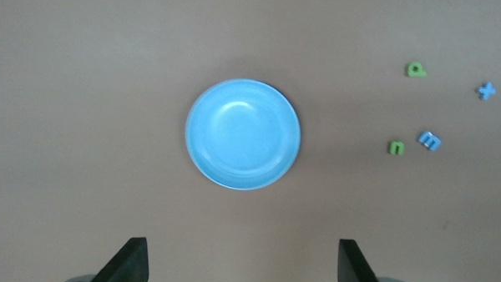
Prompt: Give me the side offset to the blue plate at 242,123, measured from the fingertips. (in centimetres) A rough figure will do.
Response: left: 3

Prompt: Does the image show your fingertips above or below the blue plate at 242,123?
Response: Below

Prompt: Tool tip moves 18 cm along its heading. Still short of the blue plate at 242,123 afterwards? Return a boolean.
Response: True

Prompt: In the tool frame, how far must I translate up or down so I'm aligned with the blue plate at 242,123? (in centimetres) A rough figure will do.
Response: up: 5

